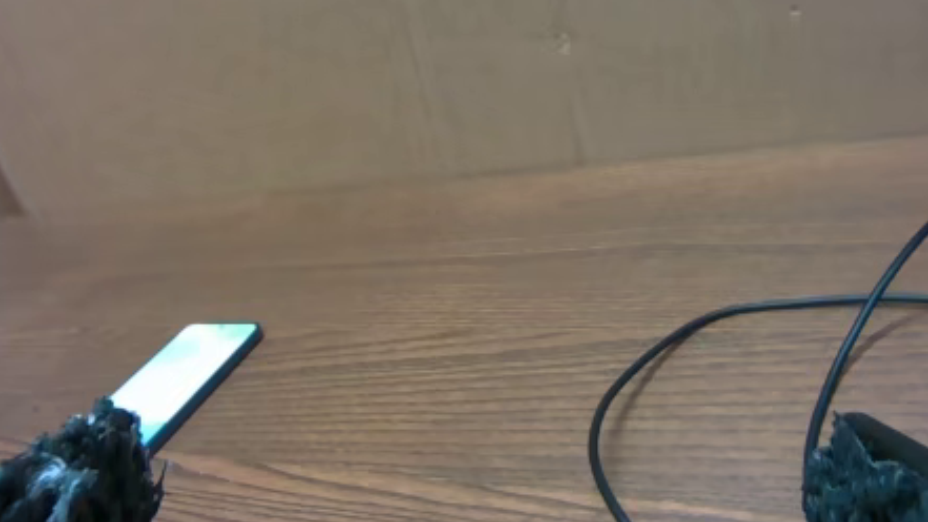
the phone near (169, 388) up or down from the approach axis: down
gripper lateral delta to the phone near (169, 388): left by 22.5 centimetres
